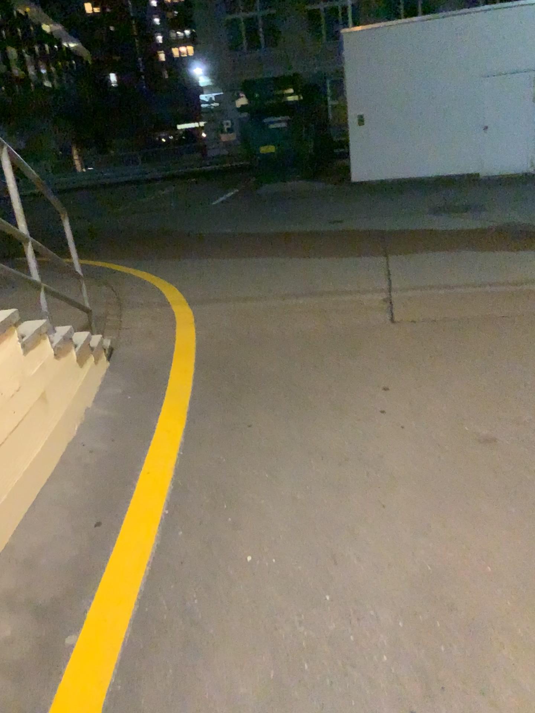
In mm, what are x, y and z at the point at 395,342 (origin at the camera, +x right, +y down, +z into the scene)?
(850, -40, 3879)

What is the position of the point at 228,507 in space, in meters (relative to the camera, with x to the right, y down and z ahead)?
(-0.15, 0.64, 2.39)

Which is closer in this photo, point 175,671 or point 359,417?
point 175,671

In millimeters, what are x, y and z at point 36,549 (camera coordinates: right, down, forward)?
(-880, 766, 2262)

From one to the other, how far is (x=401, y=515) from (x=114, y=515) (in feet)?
3.77

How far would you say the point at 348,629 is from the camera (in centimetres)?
176

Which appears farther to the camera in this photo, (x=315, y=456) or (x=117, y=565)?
(x=315, y=456)

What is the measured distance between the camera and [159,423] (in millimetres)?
3158

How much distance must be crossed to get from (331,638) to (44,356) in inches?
72.3

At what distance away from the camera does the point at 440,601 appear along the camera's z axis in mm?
1817

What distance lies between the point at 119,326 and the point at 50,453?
2.27 metres

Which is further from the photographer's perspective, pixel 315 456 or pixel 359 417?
pixel 359 417

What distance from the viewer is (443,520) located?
2168mm

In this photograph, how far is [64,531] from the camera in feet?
7.69

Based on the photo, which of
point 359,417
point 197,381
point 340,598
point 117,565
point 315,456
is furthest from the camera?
point 197,381

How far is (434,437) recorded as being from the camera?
8.93 feet

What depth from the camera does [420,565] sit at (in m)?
1.97

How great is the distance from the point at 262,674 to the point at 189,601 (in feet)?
1.25

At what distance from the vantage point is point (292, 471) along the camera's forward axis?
2.59 metres

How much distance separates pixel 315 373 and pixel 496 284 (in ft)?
7.10

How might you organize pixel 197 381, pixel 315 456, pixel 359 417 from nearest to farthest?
pixel 315 456 → pixel 359 417 → pixel 197 381

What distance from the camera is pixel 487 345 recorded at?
144 inches

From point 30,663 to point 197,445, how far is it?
1.28 meters
